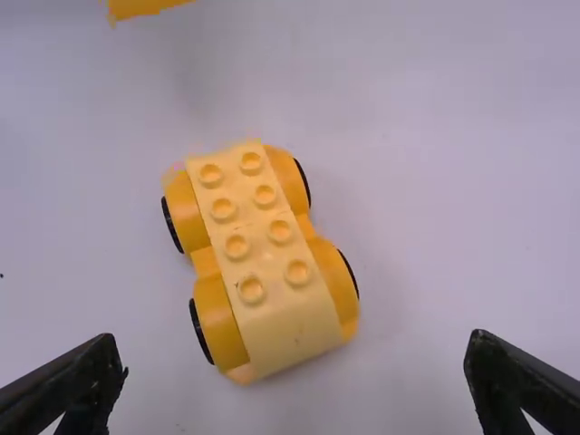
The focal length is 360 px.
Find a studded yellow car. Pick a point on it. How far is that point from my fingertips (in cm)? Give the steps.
Where the fingertips would meet: pixel (293, 352), depth ~ 9.5 cm
Studded yellow car: pixel (262, 262), depth ~ 12.1 cm
Ahead = object depth - fingertip depth = 12.1 - 9.5 = 2.6 cm
Right of the fingertips ~ -1.0 cm
Down from the fingertips ~ -2.1 cm
Total distance = sqrt(ahead**2 + right**2 + down**2) = sqrt(2.6**2 + (-1.0)**2 + (-2.1)**2) = 3.5 cm
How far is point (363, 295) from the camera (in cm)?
15.6
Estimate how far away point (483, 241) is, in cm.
17.0
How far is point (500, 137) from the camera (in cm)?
20.1
